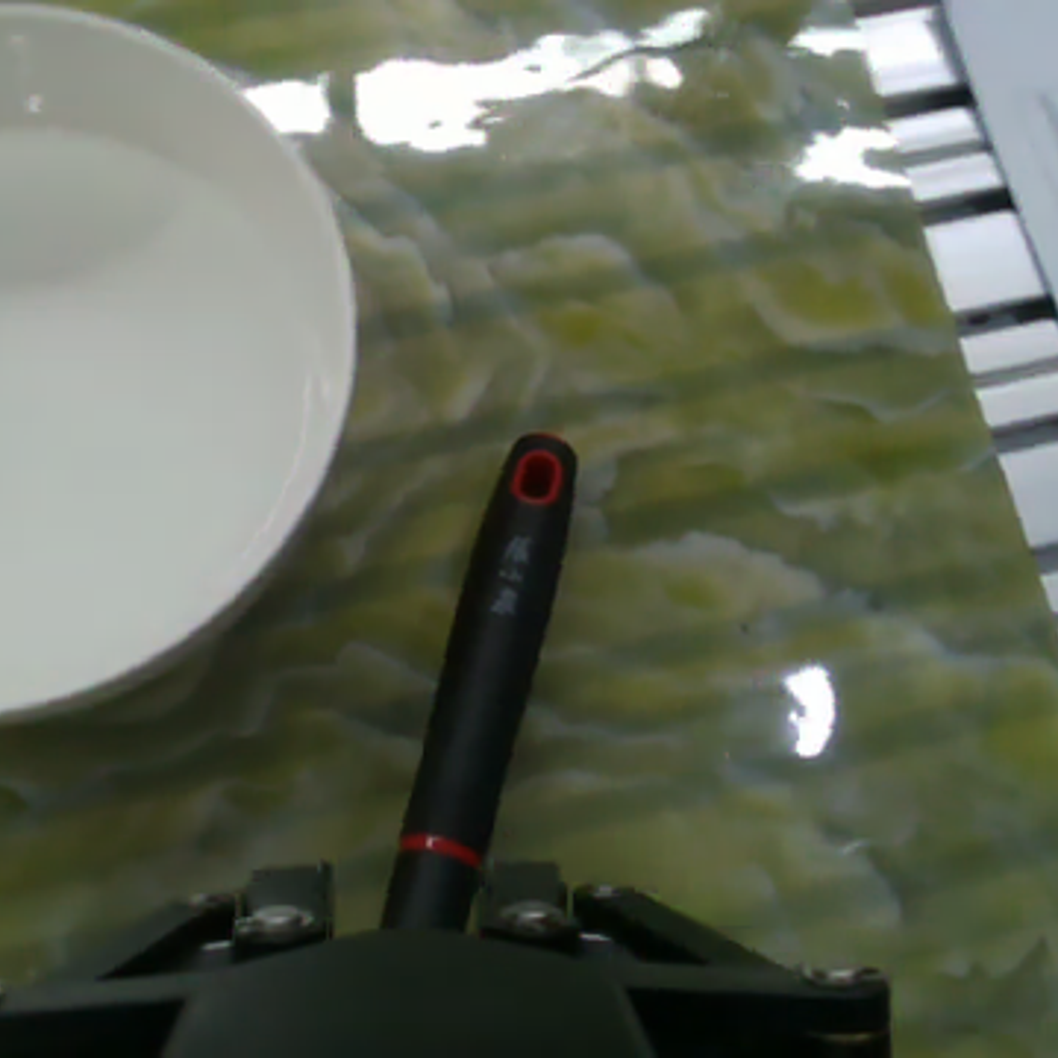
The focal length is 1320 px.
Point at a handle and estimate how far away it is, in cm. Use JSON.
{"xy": [504, 606], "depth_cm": 36.5}
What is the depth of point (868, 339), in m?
0.42
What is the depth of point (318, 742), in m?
0.38
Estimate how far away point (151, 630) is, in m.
0.35
